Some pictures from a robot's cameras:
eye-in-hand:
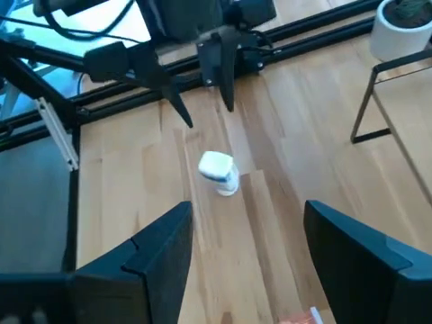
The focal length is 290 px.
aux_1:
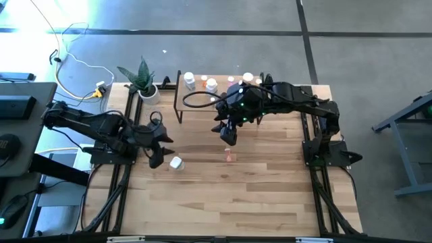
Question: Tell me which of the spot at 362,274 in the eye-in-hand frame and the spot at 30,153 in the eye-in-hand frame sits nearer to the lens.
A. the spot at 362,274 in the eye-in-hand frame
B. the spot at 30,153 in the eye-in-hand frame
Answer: A

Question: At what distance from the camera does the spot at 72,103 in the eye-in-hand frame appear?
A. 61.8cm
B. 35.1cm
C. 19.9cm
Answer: A

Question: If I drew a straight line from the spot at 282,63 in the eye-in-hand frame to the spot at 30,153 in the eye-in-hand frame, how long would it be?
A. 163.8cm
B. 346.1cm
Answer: A

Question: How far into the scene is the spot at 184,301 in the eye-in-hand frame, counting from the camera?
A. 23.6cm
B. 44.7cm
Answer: B

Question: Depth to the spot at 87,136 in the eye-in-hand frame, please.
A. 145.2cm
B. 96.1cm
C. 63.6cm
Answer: C

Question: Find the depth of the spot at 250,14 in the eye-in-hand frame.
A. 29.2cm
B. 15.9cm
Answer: A

